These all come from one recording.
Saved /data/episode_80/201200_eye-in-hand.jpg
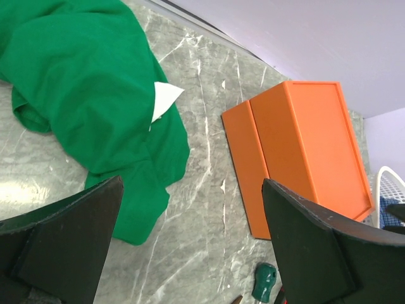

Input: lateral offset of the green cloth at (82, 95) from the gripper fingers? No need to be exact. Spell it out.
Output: One hundred thirty-three millimetres left
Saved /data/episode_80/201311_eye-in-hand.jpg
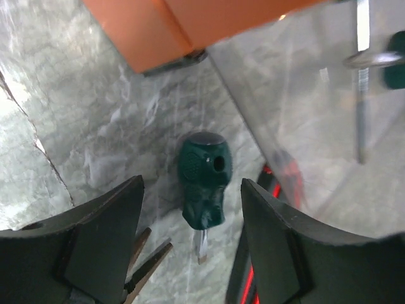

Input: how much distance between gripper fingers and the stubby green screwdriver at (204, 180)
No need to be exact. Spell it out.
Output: Eleven millimetres
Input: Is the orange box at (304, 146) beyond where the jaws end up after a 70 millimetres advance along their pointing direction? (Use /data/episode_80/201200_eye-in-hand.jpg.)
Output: Yes
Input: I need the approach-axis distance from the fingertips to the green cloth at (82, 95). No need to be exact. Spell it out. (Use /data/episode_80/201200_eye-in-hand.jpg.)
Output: One hundred forty-eight millimetres
